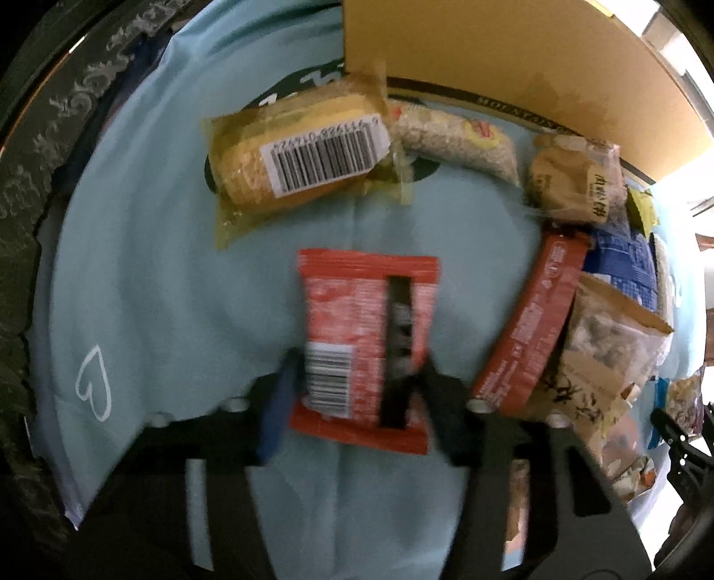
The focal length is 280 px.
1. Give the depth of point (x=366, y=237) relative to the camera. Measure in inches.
~5.2 in
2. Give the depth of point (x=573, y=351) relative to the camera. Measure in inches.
~3.8 in
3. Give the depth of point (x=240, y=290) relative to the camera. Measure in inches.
~5.0 in
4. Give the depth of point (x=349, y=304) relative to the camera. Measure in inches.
~4.0 in
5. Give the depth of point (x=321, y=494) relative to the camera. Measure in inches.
~4.2 in
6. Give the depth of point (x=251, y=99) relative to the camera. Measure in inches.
~6.0 in
